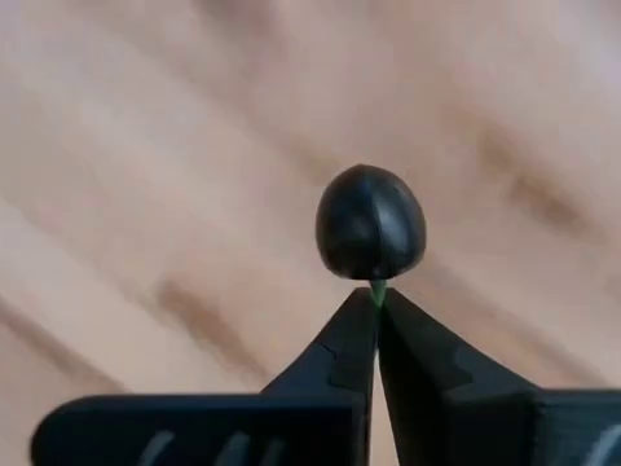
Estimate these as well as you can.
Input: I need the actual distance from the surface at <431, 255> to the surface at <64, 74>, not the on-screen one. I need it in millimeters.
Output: about 148 millimeters
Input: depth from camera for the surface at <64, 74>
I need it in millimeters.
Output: about 156 millimeters
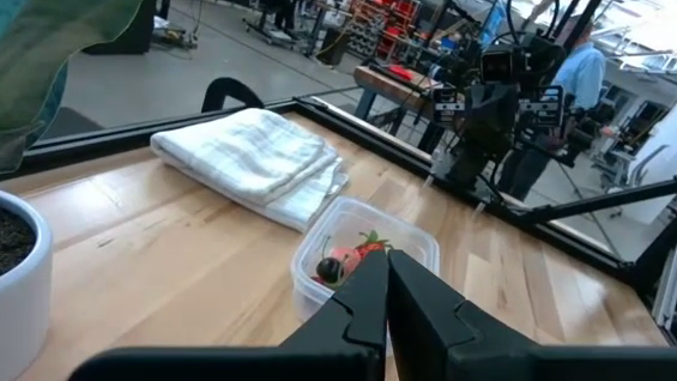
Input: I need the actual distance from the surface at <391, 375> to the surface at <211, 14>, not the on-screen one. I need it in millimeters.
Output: about 6076 millimeters
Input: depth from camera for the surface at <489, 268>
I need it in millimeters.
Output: about 528 millimeters
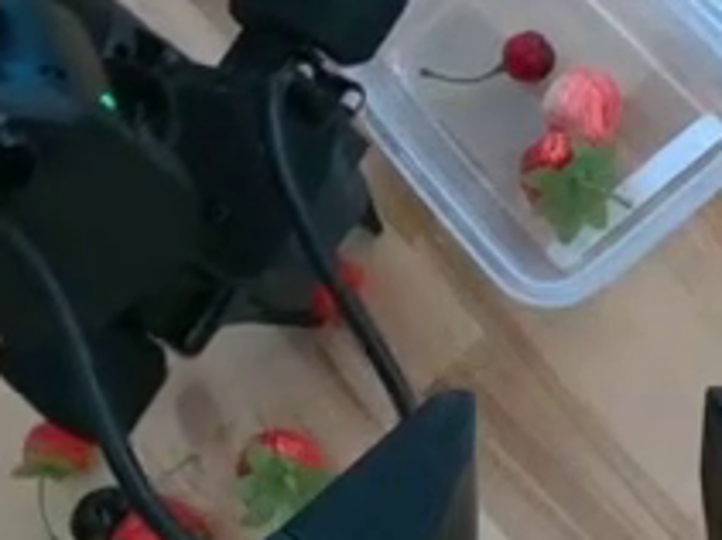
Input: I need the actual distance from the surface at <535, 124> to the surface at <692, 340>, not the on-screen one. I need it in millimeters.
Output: about 109 millimeters
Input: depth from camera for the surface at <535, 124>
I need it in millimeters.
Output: about 441 millimeters
